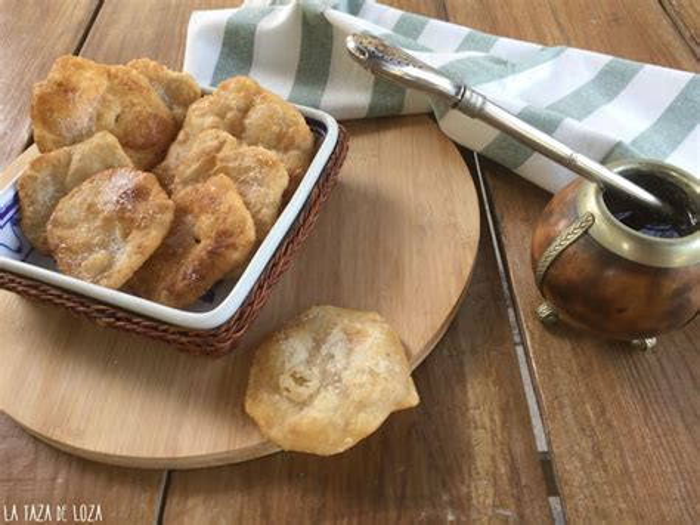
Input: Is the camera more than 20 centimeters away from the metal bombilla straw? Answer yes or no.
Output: Yes.
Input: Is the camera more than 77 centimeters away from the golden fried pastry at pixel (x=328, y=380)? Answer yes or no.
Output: No.
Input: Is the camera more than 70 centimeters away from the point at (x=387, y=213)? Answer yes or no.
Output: No.
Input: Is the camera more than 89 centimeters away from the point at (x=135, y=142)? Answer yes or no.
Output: No.
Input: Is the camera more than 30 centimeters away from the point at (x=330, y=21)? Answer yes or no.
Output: Yes.
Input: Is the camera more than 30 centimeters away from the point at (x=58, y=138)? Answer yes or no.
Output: Yes.
